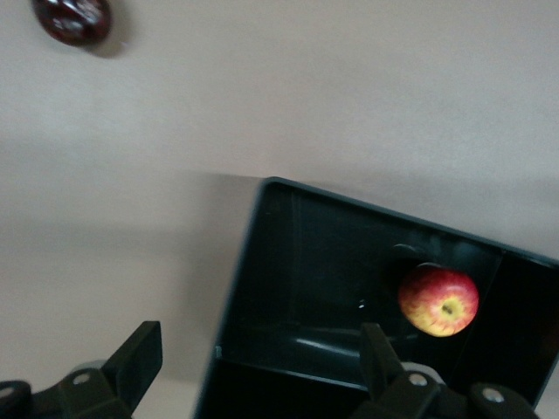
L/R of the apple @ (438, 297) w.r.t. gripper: right
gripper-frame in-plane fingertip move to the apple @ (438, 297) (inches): 6.6 to the right and 1.5 down
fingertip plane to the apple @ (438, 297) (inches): 6.9
